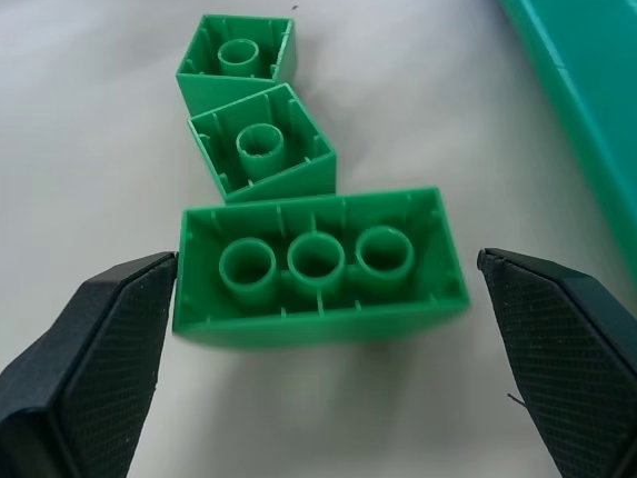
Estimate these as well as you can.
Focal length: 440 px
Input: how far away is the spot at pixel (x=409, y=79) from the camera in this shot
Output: Its depth is about 16.7 centimeters.
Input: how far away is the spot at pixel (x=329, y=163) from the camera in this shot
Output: Its depth is about 11.6 centimeters.
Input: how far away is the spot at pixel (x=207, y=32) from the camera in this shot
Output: Its depth is about 15.1 centimeters.
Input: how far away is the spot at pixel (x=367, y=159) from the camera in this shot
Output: Its depth is about 14.8 centimeters.
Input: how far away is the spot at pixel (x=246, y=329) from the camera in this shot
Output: Its depth is about 9.3 centimeters.
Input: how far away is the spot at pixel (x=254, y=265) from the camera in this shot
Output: Its depth is about 10.5 centimeters.
